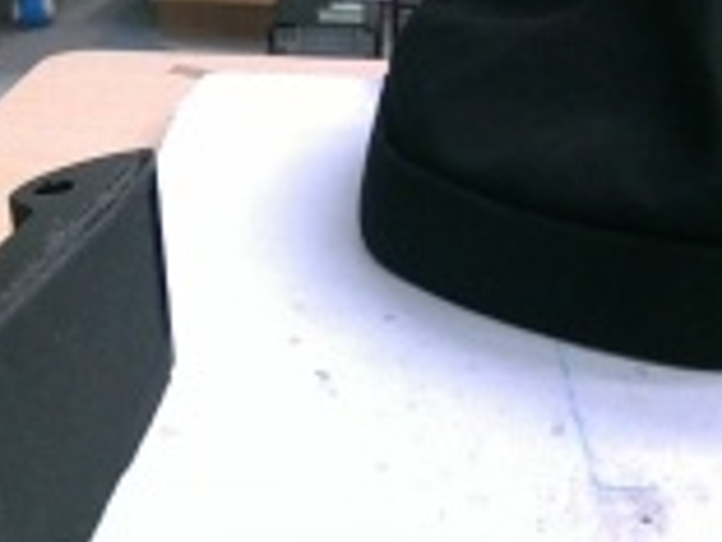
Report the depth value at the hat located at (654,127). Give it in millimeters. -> roughly 262mm
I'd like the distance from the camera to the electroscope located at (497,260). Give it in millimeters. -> not in view
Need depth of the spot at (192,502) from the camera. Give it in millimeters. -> roughly 221mm
